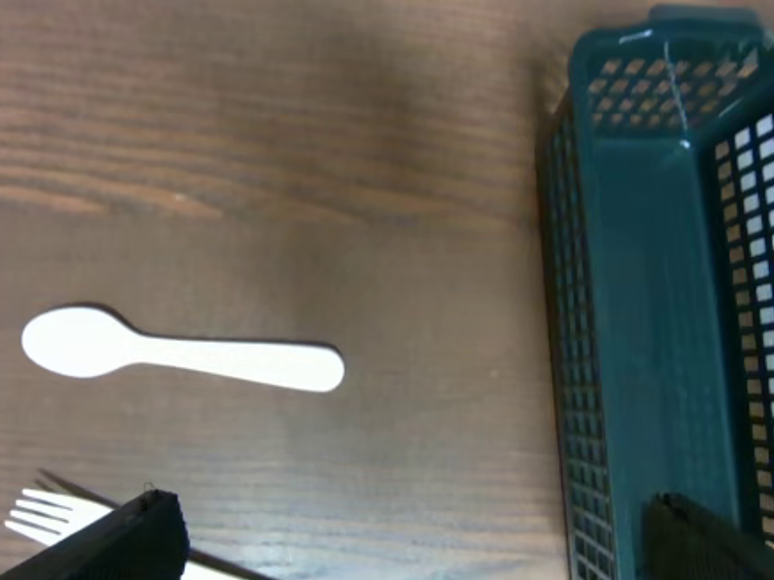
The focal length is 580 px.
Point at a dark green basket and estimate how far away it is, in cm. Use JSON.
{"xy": [716, 375], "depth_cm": 33.1}
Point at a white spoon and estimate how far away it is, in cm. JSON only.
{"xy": [77, 339], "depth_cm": 29.0}
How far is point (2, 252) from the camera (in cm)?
29.1
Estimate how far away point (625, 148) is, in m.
0.342
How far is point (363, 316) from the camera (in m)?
0.312
